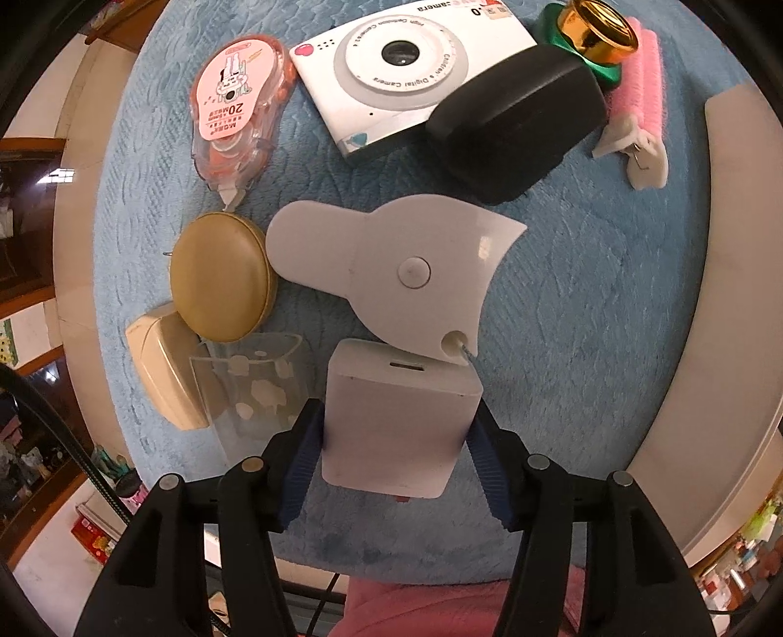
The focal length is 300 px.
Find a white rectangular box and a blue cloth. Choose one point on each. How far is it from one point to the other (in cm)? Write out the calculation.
White rectangular box: at (399, 417), depth ~ 9.8 cm
Blue cloth: at (578, 304), depth ~ 11.1 cm
Offset across the image ~ 8.7 cm
Depth offset = 11.1 - 9.8 = 1.3 cm
Total distance = sqrt(offset across the image**2 + depth offset**2) = sqrt(8.7**2 + 1.3**2) = 8.8 cm
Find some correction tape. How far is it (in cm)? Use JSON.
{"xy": [240, 102], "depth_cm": 8.2}
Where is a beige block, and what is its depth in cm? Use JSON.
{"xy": [163, 368], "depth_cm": 11.1}
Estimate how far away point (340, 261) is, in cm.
9.6
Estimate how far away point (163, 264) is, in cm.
11.9
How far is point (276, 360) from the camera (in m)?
0.114
